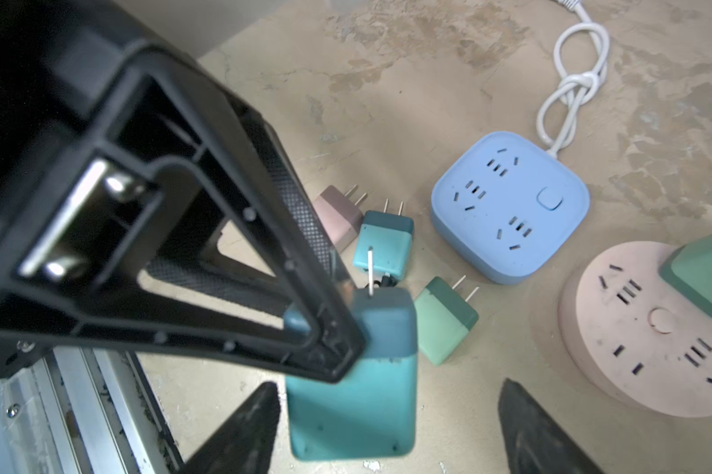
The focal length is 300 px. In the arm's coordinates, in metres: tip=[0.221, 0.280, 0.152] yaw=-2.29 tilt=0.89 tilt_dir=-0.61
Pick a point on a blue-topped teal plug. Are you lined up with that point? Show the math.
Blue-topped teal plug: at (387, 231)
Spot straight below the gripper: (386, 404)
Offset right in the image ≈ -0.014 m
Offset up in the image ≈ 0.104 m
Image right, in the arm's axes = (cos(yaw), sin(yaw)) = (cos(-2.29), sin(-2.29)) = (-0.659, -0.752)
Image up, in the arm's axes = (-sin(yaw), cos(yaw)) = (0.752, -0.659)
Move = offset right × image right + offset up × image up = -0.014 × (-0.659, -0.752) + 0.104 × (0.752, -0.659) = (0.087, -0.058) m
Target = tip + move = (0.221, 0.280) + (0.087, -0.058) = (0.308, 0.222) m
Length of the move = √(0.087² + (-0.058)²) = 0.105 m
Lined up (within 0.02 m)? 0.105 ≥ 0.02, so no
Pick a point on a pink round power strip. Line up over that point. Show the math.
Pink round power strip: at (675, 361)
Spot straight below the gripper: (386, 404)
Offset right in the image ≈ 0.160 m
Offset up in the image ≈ 0.014 m
Image right, in the arm's axes = (cos(yaw), sin(yaw)) = (cos(-2.29), sin(-2.29)) = (-0.659, -0.752)
Image up, in the arm's axes = (-sin(yaw), cos(yaw)) = (0.752, -0.659)
Move = offset right × image right + offset up × image up = 0.160 × (-0.659, -0.752) + 0.014 × (0.752, -0.659) = (-0.095, -0.130) m
Target = tip + move = (0.221, 0.280) + (-0.095, -0.130) = (0.126, 0.150) m
Length of the move = √((-0.095)² + (-0.130)²) = 0.161 m
Lined up before moving (within 0.02 m)? 0.161 ≥ 0.02, so no
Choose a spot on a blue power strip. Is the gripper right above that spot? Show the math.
Blue power strip: at (508, 200)
Spot straight below the gripper: (386, 404)
Offset right in the image ≈ 0.079 m
Offset up in the image ≈ 0.120 m
Image right, in the arm's axes = (cos(yaw), sin(yaw)) = (cos(-2.29), sin(-2.29)) = (-0.659, -0.752)
Image up, in the arm's axes = (-sin(yaw), cos(yaw)) = (0.752, -0.659)
Move = offset right × image right + offset up × image up = 0.079 × (-0.659, -0.752) + 0.120 × (0.752, -0.659) = (0.038, -0.138) m
Target = tip + move = (0.221, 0.280) + (0.038, -0.138) = (0.259, 0.142) m
Length of the move = √(0.038² + (-0.138)²) = 0.143 m
Lined up (within 0.02 m)? 0.143 ≥ 0.02, so no
